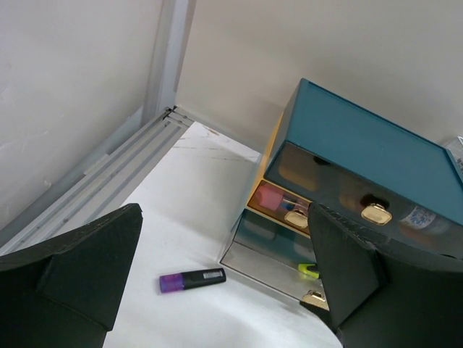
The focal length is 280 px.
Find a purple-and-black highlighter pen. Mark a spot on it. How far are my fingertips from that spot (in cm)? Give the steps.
Where the fingertips would meet: pixel (222, 209), depth ≈ 14.9 cm
Purple-and-black highlighter pen: pixel (192, 278), depth ≈ 43.1 cm
Ahead = object depth − fingertip depth = 43.1 − 14.9 = 28.2 cm
Right of the fingertips ≈ -5.8 cm
Down from the fingertips ≈ 13.7 cm
Distance = √(ahead² + right² + down²) = √(28.2² + (-5.8)² + 13.7²) = 31.9 cm
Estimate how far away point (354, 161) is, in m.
0.40
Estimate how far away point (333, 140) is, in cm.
42.1
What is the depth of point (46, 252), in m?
0.08
